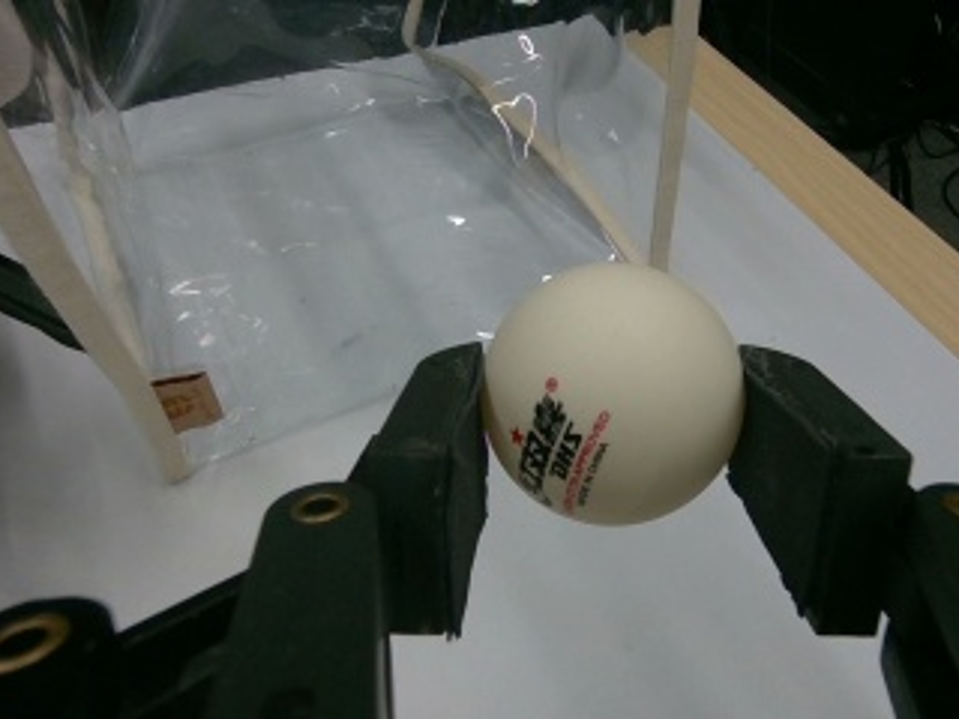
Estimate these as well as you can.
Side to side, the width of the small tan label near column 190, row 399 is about 1.8 cm.
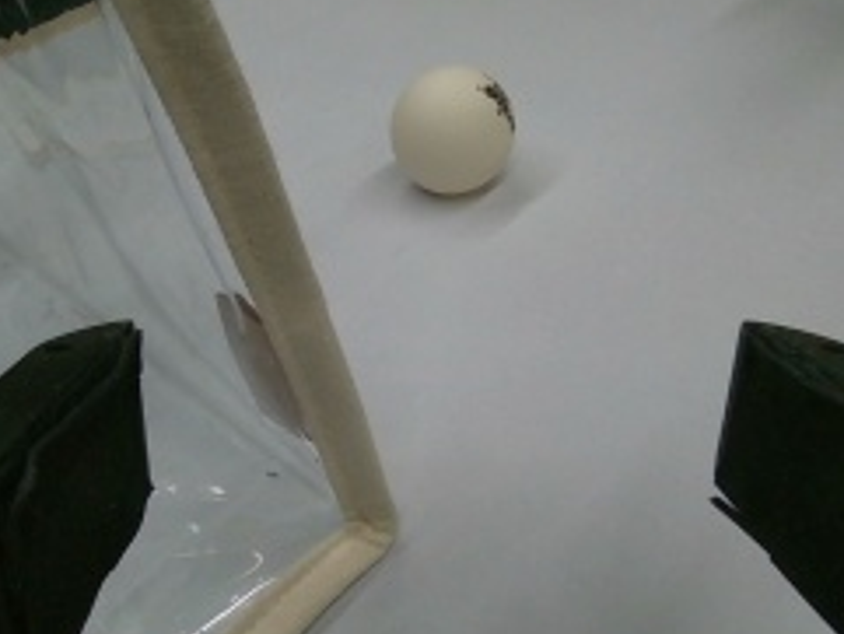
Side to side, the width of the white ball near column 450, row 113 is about 3.7 cm.
